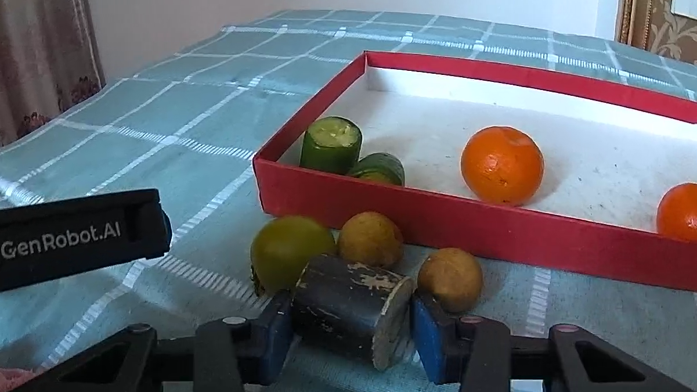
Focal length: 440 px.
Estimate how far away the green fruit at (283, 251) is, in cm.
18.1
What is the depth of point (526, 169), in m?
0.203
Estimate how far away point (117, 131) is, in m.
0.339
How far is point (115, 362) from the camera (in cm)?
7.8
